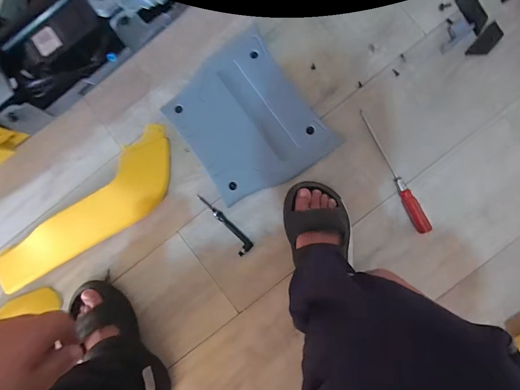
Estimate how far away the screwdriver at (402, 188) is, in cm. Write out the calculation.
Edges: (359, 110), (429, 232)
True span parallel to the image plane ≈ 26.2 cm
Apparent span = √((429 − 359)² + (232 − 110)²) = 141 px
Focal length ≈ 330 px
Distance = focal length × true span ÷ apparent span = 330 × 26.2 ÷ 141 = 61.3 cm
